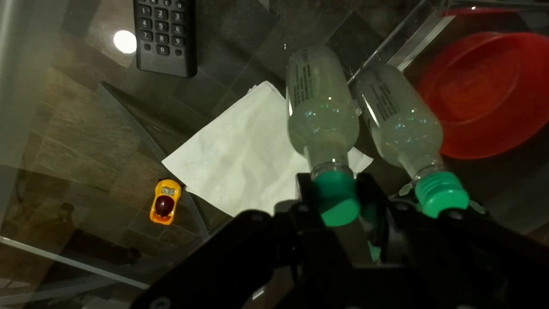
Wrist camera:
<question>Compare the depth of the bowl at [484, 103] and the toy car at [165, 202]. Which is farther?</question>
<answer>toy car</answer>
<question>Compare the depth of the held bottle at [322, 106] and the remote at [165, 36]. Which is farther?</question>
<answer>remote</answer>
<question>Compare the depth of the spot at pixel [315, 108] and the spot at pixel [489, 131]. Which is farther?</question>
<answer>spot at pixel [489, 131]</answer>
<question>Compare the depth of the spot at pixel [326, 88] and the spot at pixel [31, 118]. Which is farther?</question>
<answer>spot at pixel [31, 118]</answer>
